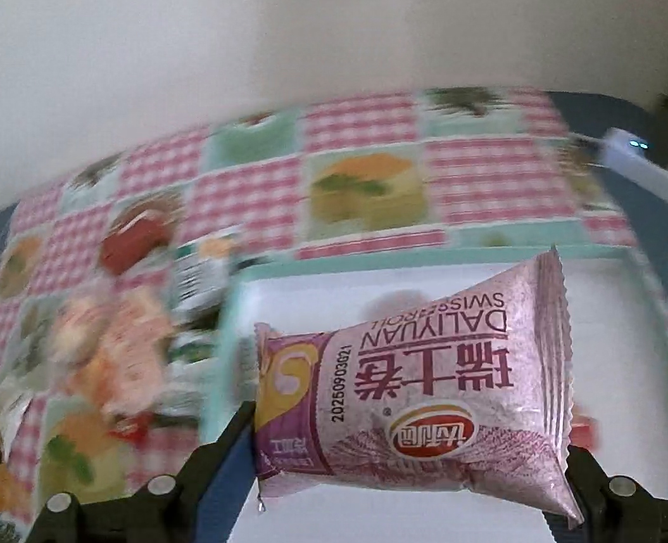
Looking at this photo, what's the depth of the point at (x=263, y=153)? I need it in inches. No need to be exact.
16 inches.
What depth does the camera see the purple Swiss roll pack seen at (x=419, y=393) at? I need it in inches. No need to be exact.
I'd say 3 inches.
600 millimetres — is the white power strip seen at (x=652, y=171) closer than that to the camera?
yes
